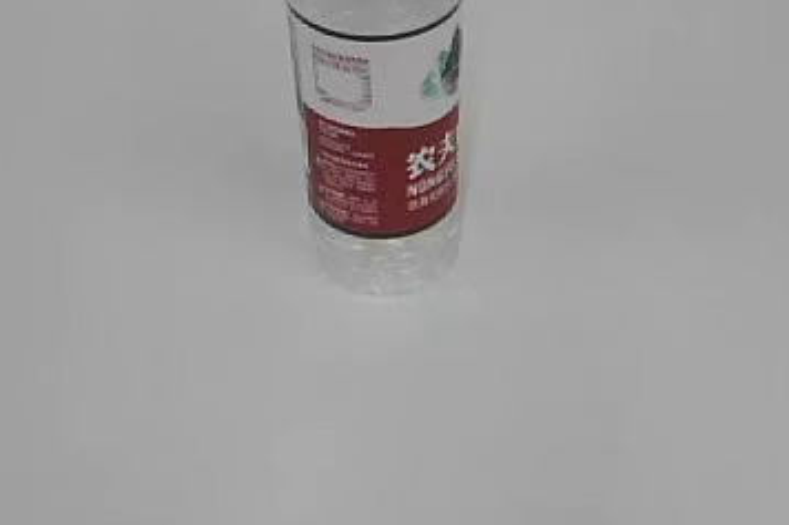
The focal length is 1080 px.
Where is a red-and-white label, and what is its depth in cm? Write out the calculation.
Location: (377, 98)
Opposite edges: (303, 124), (456, 122)
Size in pixels = √((456 - 303)² + (124 - 122)²) = 153 px
Real size ≈ 5.6 cm
Depth = focal length · real size / size in pixels = 1080 · 5.6 / 153 = 39.5 cm
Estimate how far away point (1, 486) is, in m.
0.391
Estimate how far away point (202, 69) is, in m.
0.551
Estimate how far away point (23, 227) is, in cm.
47.7
